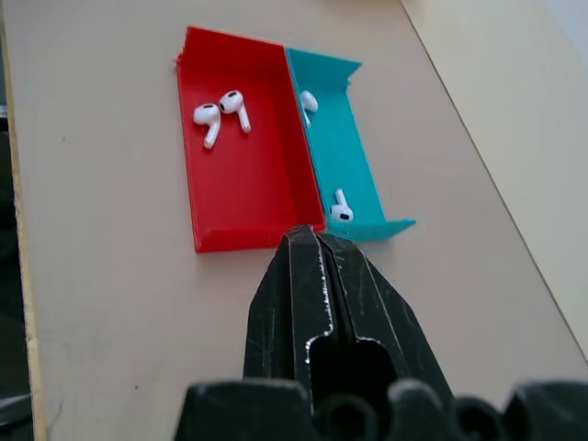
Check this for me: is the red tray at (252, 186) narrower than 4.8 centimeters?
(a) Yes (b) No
(b) No
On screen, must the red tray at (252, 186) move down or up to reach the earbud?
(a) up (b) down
(a) up
